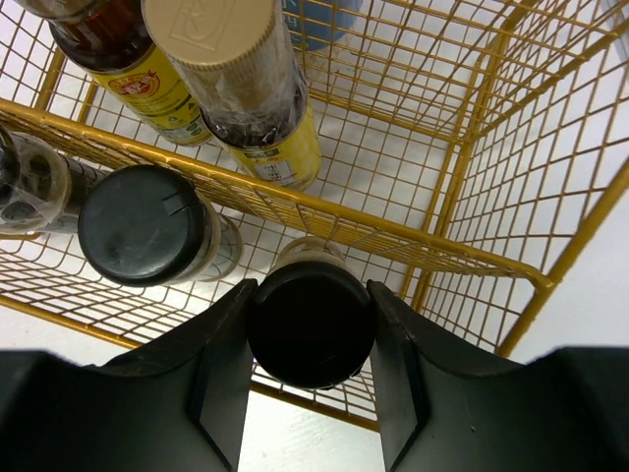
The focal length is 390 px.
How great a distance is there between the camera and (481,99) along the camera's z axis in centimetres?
22.9

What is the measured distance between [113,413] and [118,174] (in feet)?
0.311

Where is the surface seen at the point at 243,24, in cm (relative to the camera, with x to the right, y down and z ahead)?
(-1.4, -4.3, 7.9)

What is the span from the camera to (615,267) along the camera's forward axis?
0.260 m

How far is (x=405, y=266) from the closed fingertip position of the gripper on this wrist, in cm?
12.4

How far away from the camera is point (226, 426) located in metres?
0.097

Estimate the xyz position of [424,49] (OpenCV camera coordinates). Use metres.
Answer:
(0.077, -0.126, 0.262)

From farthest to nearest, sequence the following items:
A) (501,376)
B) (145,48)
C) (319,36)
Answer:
1. (319,36)
2. (145,48)
3. (501,376)

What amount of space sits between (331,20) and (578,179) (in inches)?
8.24

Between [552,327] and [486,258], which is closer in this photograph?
[486,258]

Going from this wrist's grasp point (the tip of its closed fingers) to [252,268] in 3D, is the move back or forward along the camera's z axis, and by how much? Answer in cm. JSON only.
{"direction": "forward", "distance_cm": 11.3}

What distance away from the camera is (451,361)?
71mm

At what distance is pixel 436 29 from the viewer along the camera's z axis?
26.3 centimetres

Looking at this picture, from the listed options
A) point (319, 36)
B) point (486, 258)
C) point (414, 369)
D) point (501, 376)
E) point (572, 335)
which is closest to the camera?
point (501, 376)

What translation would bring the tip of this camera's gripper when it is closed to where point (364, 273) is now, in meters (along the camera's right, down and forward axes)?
(0.035, 0.005, 0.109)

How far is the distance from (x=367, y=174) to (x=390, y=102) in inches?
1.93

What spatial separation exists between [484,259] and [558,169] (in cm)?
20.2

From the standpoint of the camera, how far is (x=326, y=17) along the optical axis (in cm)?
16.3

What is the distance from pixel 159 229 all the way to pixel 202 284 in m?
0.146

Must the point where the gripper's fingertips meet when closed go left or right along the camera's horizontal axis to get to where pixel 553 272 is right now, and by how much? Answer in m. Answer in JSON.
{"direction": "right", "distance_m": 0.067}

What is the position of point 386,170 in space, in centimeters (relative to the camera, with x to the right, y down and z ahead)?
(5.1, -4.3, 26.2)

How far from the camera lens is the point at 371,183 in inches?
10.26

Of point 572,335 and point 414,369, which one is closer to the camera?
point 414,369

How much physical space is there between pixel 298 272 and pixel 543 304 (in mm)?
71

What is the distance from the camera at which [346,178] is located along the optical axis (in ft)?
0.857

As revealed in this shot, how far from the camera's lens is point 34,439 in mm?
37
